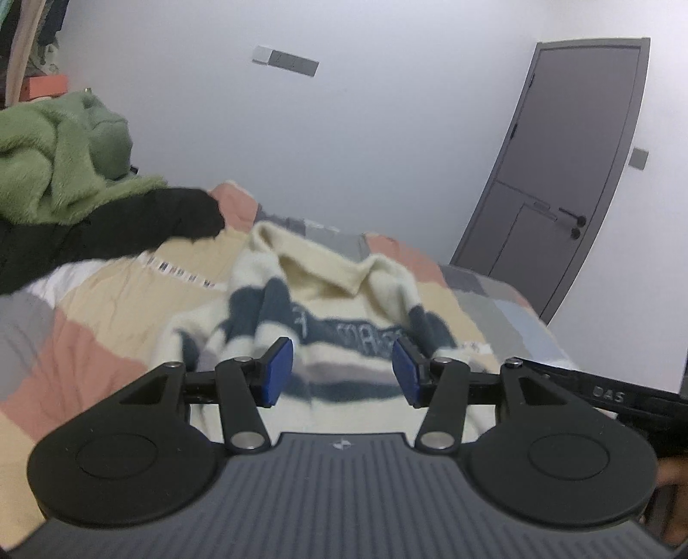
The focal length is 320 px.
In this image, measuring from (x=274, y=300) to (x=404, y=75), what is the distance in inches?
64.07

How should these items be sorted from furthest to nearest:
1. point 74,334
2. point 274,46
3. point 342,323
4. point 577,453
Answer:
1. point 274,46
2. point 342,323
3. point 74,334
4. point 577,453

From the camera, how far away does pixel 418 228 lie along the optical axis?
1.974 m

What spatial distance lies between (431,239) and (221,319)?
1.788 m

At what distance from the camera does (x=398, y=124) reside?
1661 millimetres

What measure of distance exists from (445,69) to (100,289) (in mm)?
1902

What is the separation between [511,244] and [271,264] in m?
1.532

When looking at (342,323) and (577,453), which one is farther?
(342,323)

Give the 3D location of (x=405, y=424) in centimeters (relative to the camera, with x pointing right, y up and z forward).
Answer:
(7.5, -19.8, 38.3)

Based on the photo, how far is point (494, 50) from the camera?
4.864 feet

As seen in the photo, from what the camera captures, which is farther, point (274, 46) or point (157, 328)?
point (274, 46)

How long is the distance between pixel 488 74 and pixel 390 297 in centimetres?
177.2

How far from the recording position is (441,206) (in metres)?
1.928

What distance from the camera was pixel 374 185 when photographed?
1810mm

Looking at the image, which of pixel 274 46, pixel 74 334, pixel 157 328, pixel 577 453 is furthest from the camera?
pixel 274 46

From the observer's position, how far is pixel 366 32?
1386mm

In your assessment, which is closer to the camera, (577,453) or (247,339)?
(577,453)

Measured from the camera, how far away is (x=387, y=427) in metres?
0.369

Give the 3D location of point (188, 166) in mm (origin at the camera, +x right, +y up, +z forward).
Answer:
(-882, 590, 1575)

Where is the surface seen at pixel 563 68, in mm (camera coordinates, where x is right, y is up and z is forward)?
(1255, 1184, 1262)

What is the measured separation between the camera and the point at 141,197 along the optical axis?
53.7cm

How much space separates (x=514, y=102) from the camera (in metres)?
1.657

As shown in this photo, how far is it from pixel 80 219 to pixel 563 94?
2085mm
